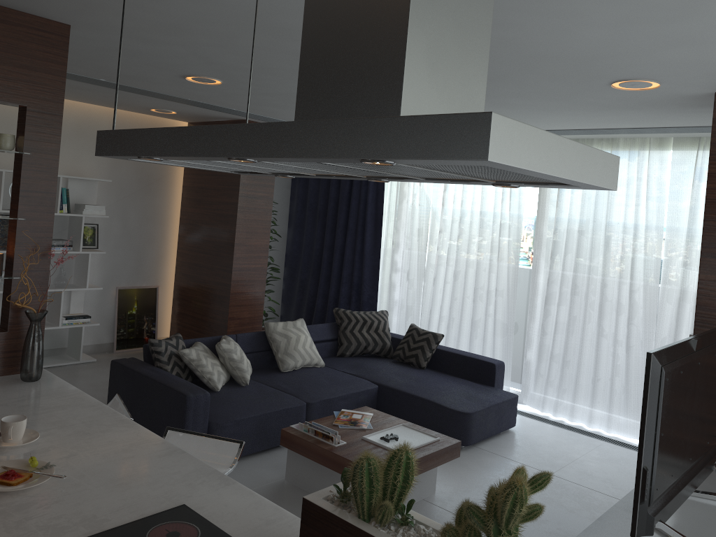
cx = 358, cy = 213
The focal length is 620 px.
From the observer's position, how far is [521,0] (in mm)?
2276

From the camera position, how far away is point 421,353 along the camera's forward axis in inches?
225

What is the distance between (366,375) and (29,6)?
12.4ft

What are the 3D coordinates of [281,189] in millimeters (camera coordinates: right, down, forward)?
(-997, -316, 8041)

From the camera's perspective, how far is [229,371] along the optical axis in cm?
471

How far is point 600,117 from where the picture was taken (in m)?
4.45

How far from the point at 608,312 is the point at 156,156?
497 cm

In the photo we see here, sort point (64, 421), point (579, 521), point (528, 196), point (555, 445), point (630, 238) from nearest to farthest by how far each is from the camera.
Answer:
point (64, 421) → point (579, 521) → point (555, 445) → point (630, 238) → point (528, 196)

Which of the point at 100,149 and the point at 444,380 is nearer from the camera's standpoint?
the point at 100,149

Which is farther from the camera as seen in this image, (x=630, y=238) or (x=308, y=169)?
(x=630, y=238)

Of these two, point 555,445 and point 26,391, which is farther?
point 555,445

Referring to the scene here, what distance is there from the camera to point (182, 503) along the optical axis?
6.38ft

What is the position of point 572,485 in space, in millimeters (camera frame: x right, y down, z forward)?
(1452, 1844, 4184)

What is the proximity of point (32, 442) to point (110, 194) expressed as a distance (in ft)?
14.8

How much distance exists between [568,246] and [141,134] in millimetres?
4973

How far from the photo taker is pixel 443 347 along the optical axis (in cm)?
586

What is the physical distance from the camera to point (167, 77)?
440 cm

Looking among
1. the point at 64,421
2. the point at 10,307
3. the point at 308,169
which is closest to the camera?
the point at 308,169

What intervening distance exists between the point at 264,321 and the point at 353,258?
61.3 inches

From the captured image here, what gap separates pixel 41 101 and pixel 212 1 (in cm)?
115

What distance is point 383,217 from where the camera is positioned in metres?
7.18

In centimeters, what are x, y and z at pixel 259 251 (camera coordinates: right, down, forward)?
(-104, 40, 651)

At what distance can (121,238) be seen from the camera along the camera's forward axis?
6.58m
